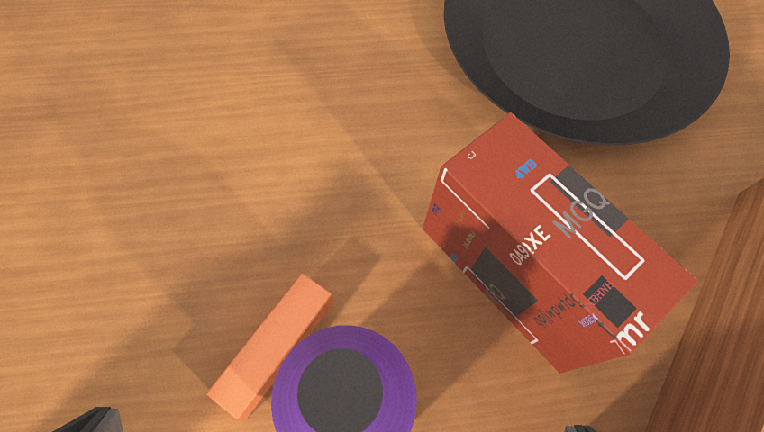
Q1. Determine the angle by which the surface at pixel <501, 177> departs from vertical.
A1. 90°.

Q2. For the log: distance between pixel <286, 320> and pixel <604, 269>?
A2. 0.173 m.

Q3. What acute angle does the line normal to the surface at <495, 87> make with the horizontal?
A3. 57°.

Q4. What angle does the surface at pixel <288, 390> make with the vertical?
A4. 35°.

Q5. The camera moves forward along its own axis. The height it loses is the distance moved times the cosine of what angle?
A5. 23°.

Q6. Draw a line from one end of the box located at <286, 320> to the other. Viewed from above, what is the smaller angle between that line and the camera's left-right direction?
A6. 55°.

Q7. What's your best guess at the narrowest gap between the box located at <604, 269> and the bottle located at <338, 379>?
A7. 0.077 m.

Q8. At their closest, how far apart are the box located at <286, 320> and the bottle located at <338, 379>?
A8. 0.014 m.

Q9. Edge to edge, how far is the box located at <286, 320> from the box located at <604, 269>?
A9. 0.076 m.

